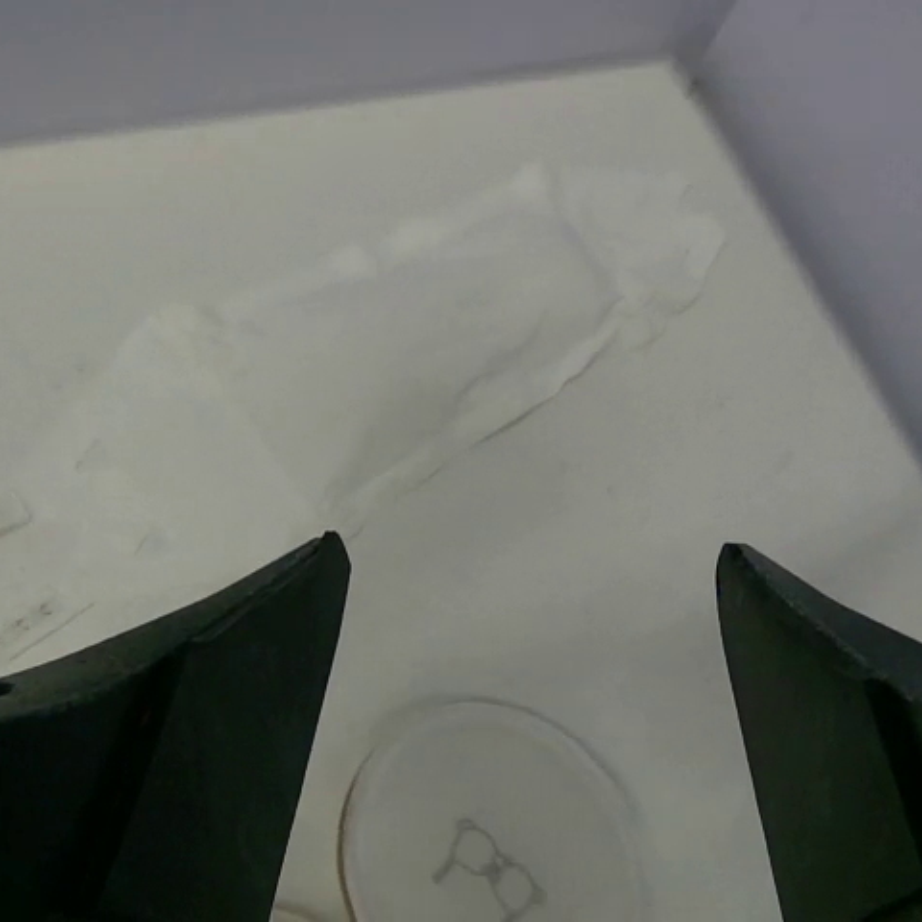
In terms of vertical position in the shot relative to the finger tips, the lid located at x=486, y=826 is further down.
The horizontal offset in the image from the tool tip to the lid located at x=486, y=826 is 3.3 cm left.
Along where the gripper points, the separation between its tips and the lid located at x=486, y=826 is 2.1 cm.
